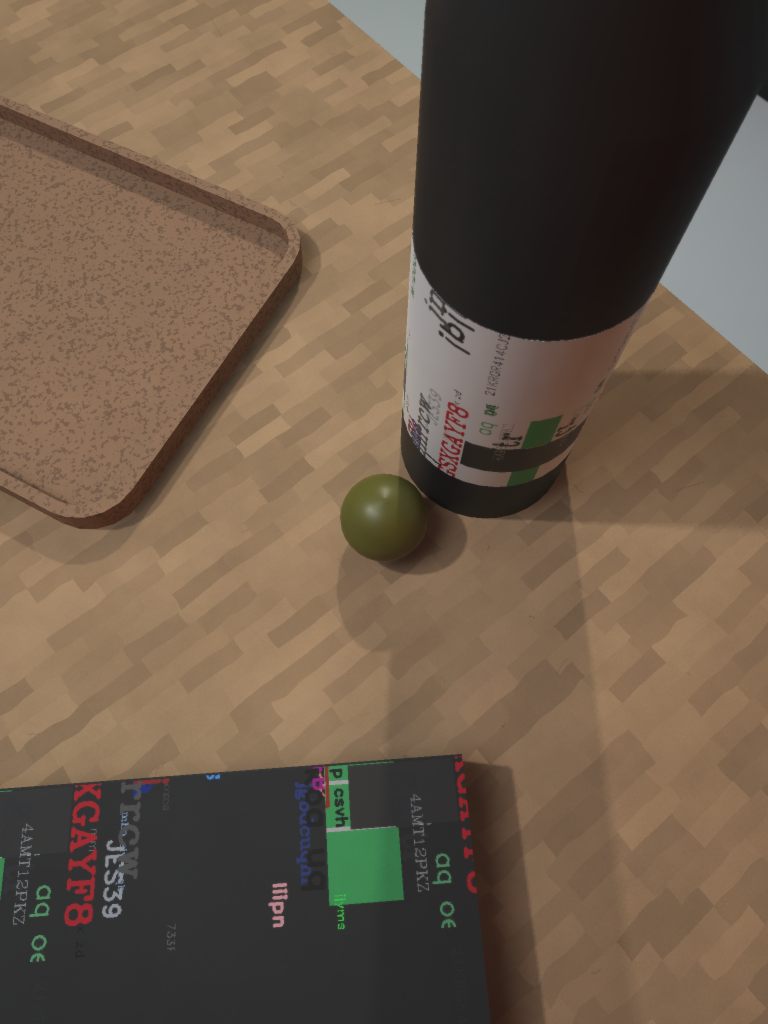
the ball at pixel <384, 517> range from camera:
34.1 centimeters
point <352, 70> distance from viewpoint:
51.1 centimeters
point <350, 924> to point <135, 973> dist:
8.1 centimeters
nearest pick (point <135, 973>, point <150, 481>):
point <135, 973>
